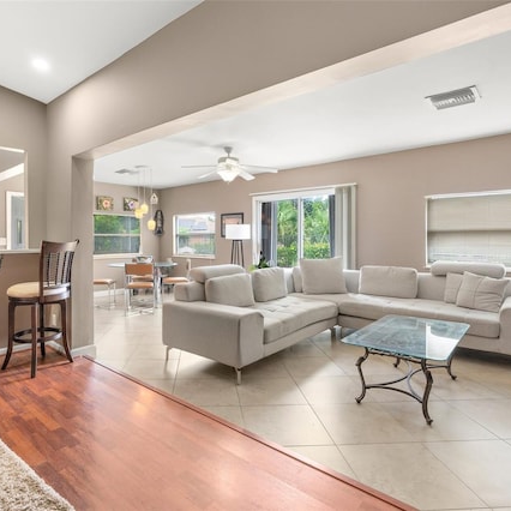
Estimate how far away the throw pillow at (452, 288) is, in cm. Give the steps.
Endpoints: (454, 272), (450, 303)
True span ≈ 37.1 cm
Span in pixels = √((454 - 450)² + (303 - 272)²) = 31 px
Focal length ≈ 350 px
Distance = focal length × true span / span in pixels = 350 × 37.1 / 31 = 418.9 cm
